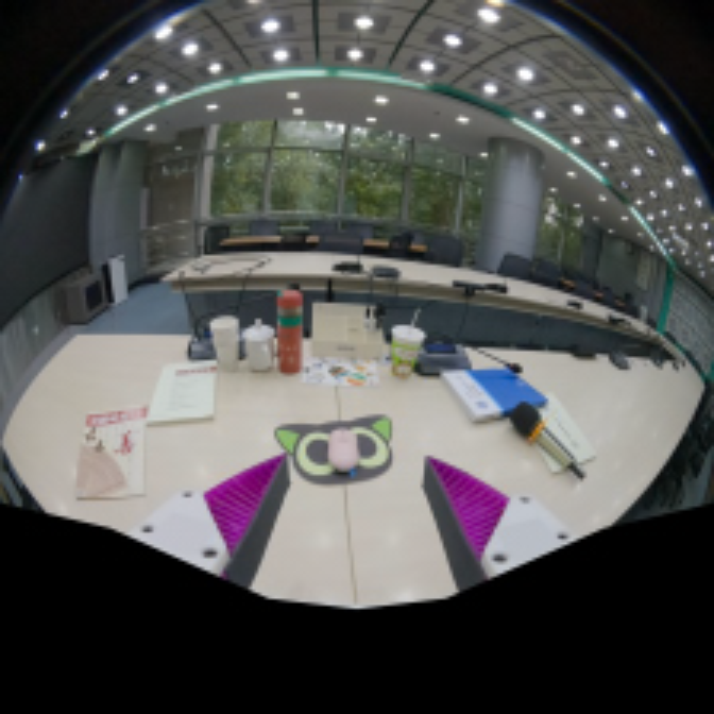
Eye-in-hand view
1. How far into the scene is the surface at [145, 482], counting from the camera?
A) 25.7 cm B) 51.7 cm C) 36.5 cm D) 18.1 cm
C
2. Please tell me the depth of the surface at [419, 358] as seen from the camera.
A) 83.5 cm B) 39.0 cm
A
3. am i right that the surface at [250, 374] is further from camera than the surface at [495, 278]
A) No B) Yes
A
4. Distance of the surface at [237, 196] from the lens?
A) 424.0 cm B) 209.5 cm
A
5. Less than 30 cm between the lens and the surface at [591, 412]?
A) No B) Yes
A
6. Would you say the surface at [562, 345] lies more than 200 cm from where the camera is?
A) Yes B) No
A
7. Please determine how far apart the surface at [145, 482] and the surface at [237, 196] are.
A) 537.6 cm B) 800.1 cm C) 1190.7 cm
A
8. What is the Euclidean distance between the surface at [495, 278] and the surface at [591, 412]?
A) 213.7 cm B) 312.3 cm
A
